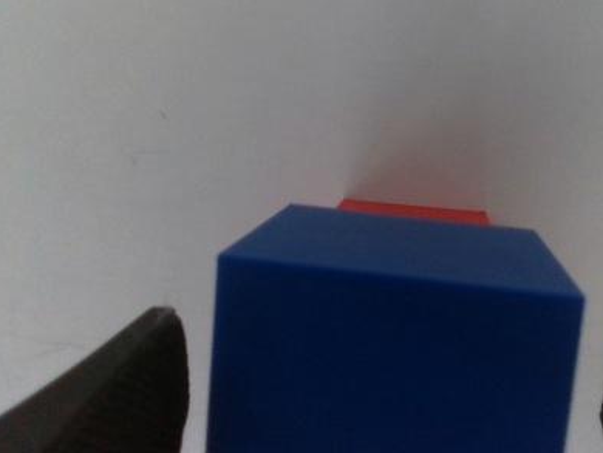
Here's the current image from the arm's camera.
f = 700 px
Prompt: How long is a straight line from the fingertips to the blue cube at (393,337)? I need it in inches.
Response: 0.8 in

